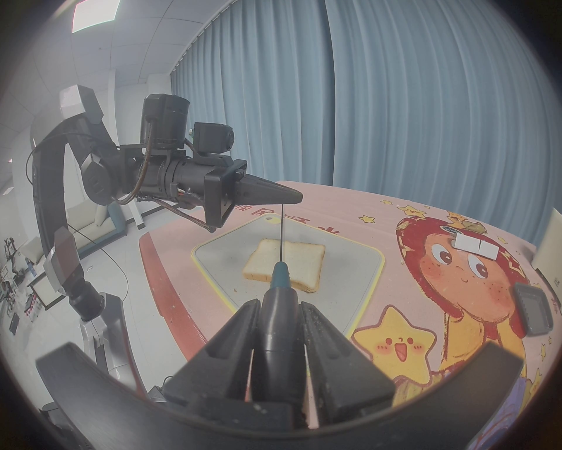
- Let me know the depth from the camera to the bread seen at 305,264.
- It's roughly 18.3cm from the lens.
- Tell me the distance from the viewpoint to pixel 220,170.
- I'd estimate 12.7cm.
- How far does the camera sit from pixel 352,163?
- Around 90.3cm.
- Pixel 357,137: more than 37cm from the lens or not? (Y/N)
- Y
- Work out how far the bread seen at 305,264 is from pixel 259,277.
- That's roughly 5.8cm.
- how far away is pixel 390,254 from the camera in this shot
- The camera is 20.2cm from pixel 390,254.
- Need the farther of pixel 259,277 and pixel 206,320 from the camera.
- It would be pixel 259,277.
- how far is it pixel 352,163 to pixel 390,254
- Estimated: 88.7cm.
